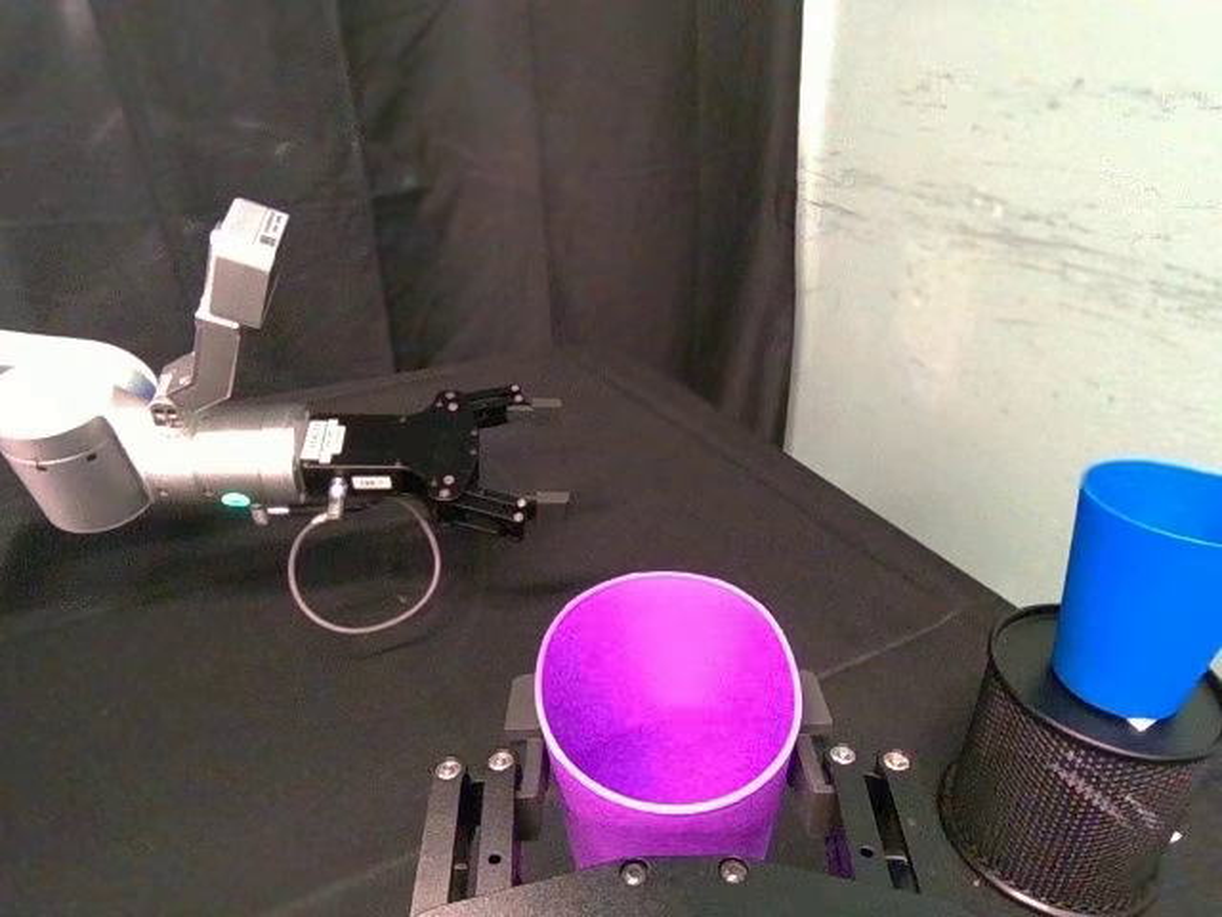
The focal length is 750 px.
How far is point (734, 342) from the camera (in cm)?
101.7
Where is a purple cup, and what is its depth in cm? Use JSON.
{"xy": [669, 692], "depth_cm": 17.2}
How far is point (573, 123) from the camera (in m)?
0.815
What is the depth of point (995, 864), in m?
0.317
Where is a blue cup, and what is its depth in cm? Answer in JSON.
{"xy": [1138, 629], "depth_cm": 25.5}
